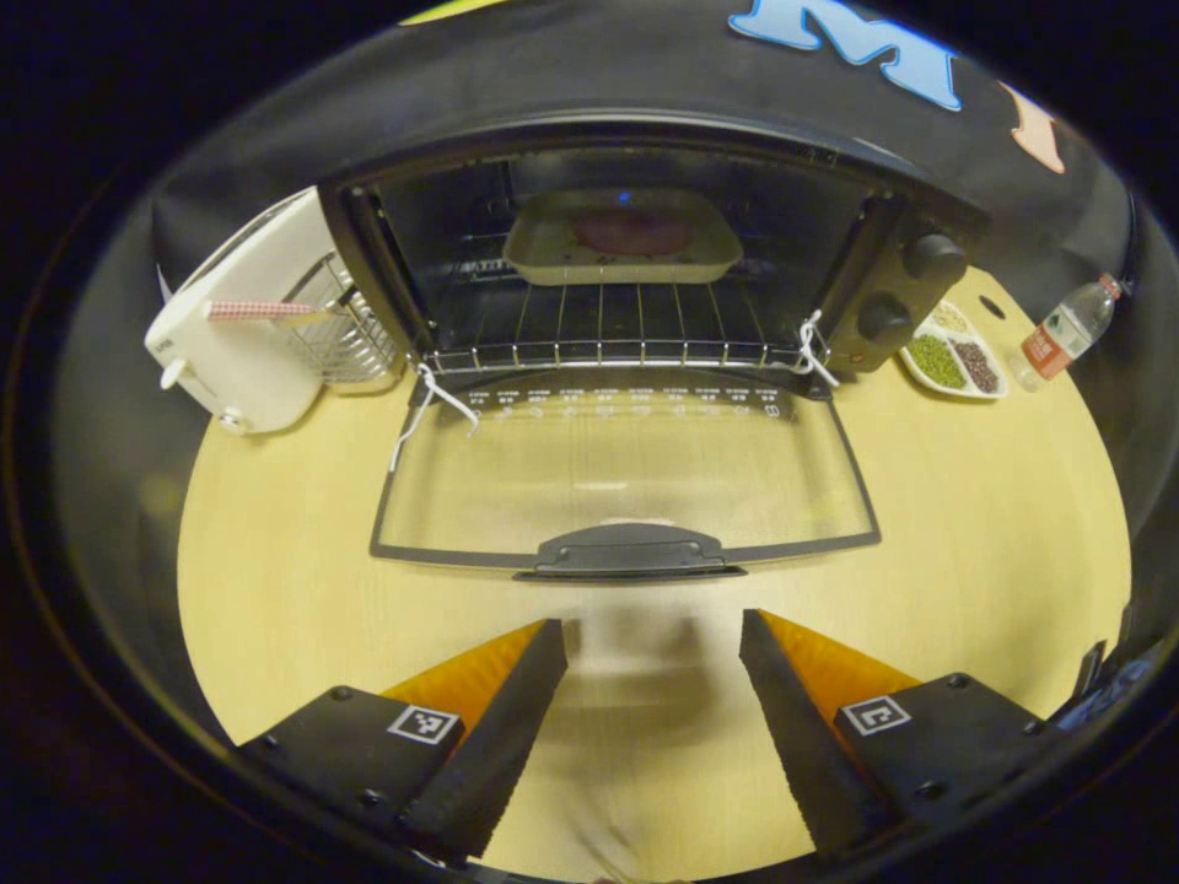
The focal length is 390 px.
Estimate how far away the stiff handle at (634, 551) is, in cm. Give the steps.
Actual size ≈ 9.6 cm
Edge pixels: (538, 551), (723, 551)
Size in pixels = 723 − 538 = 185 px
Distance = focal length × actual size ÷ size in pixels = 390 × 9.6 ÷ 185 = 20.2 cm
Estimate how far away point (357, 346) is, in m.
0.219
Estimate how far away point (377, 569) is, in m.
0.200
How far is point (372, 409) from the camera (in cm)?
25.7
